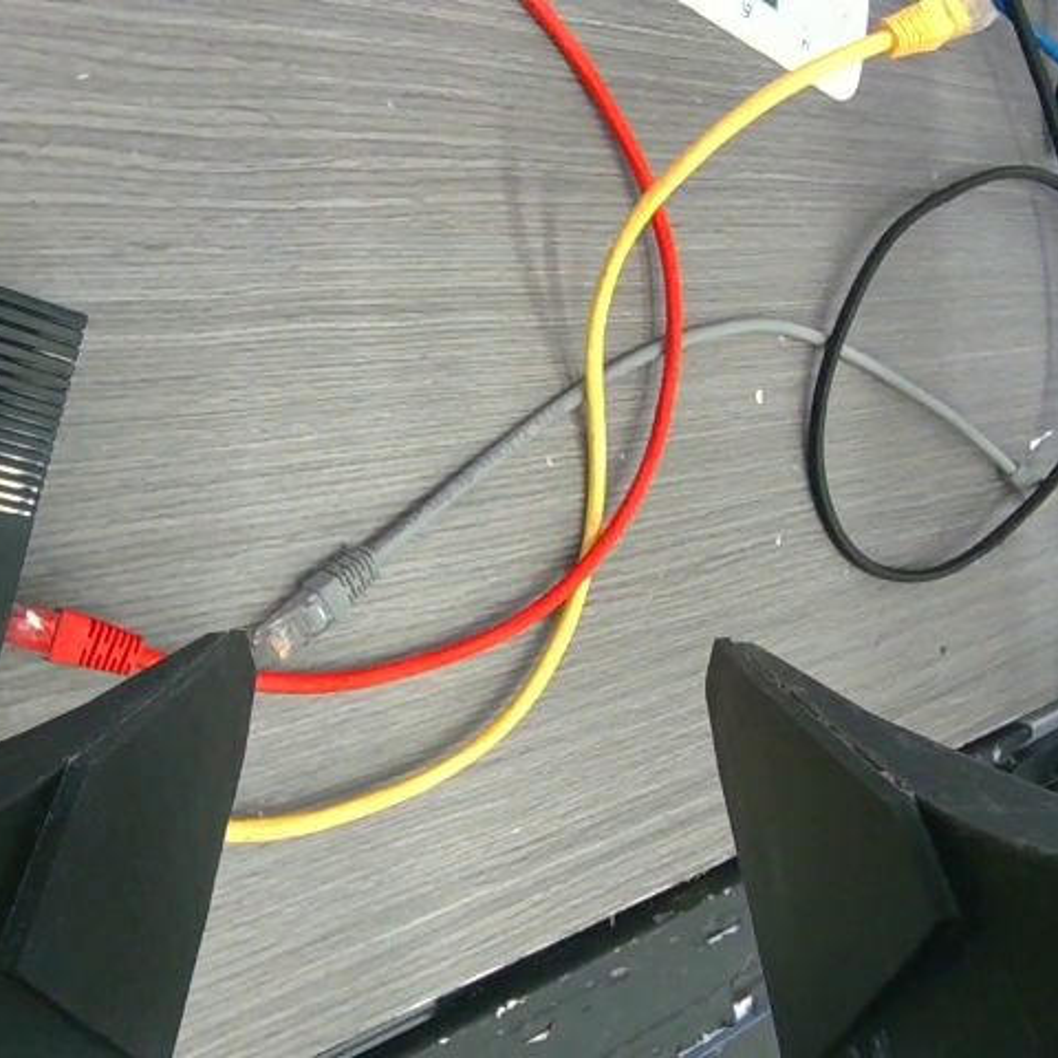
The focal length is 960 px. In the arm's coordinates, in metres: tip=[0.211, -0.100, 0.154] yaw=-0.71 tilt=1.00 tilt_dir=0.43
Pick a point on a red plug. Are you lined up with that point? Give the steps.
Red plug: at (69, 638)
Where the gripper would land if it went straight down: (196, 595)
Gap right in the image: about -0.036 m
Gap up in the image: about -0.009 m
Image right, in the arm's axes = (cos(yaw), sin(yaw)) = (cos(-0.71), sin(-0.71)) = (0.758, -0.652)
Image up, in the arm's axes = (-sin(yaw), cos(yaw)) = (0.652, 0.758)
Move = gap right * image right + gap up * image up = -0.036 * (0.758, -0.652) + (-0.009) * (0.652, 0.758) = (-0.033, 0.017) m
Target = tip + move = (0.211, -0.100) + (-0.033, 0.017) = (0.178, -0.083) m
Length of the move = sqrt((-0.033)^2 + 0.017^2) = 0.037 m
Lined up (within 0.02 m)? 0.037 >= 0.02, so no
